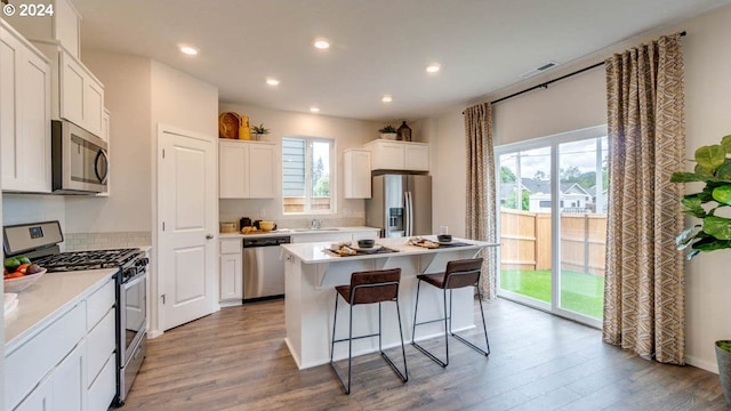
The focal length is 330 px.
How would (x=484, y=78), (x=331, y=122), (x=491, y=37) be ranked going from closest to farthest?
(x=491, y=37) → (x=484, y=78) → (x=331, y=122)

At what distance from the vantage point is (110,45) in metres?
3.12

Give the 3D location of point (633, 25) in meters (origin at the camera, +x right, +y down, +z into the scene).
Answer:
(2.27, -1.52, 2.79)

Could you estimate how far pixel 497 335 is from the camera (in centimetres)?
341

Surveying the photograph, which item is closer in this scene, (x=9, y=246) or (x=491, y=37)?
(x=9, y=246)

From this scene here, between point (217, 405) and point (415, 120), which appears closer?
point (217, 405)

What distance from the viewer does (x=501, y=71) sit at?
3.73 meters

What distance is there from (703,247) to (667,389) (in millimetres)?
1086

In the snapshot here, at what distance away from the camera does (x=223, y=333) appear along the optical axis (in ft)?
11.4

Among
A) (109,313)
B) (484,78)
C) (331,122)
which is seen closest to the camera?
(109,313)

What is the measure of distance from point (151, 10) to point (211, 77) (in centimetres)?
133

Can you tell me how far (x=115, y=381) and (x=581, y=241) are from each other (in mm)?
4440

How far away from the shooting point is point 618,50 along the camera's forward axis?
318cm

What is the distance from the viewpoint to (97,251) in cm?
282

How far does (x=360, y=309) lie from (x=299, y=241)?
6.65 feet

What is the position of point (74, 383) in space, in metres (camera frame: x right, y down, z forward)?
(-1.45, 0.88, 1.64)

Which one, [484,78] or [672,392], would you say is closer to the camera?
[672,392]

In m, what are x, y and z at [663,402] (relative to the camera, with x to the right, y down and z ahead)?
(2.06, 1.37, 2.29)

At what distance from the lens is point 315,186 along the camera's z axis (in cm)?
564

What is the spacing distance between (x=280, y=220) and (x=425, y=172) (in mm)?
2647

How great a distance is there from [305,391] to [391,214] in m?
3.27

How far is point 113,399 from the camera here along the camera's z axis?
222 centimetres

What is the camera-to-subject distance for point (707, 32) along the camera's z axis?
2.64 meters
